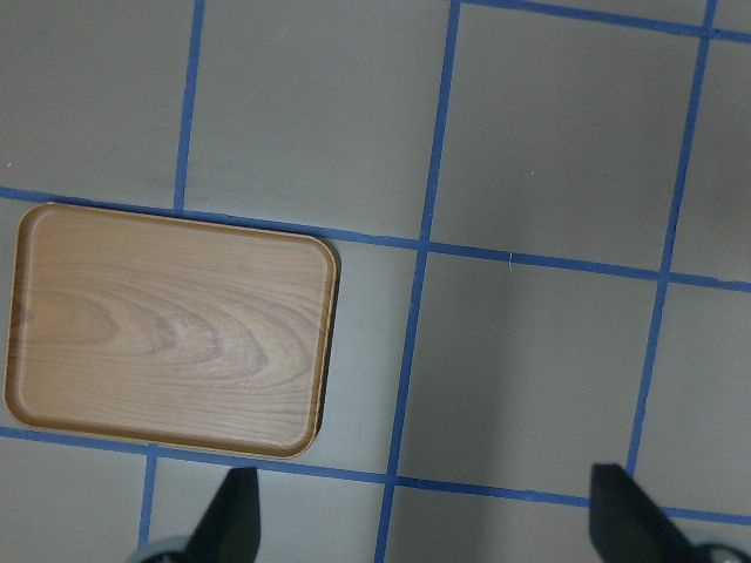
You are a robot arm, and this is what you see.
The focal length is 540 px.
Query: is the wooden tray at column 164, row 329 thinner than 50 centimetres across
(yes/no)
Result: Yes.
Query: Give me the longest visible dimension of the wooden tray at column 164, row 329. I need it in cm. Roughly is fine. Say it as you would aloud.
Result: Thirty-two centimetres.
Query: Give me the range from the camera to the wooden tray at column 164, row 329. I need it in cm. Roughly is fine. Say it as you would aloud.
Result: Fifty-four centimetres.
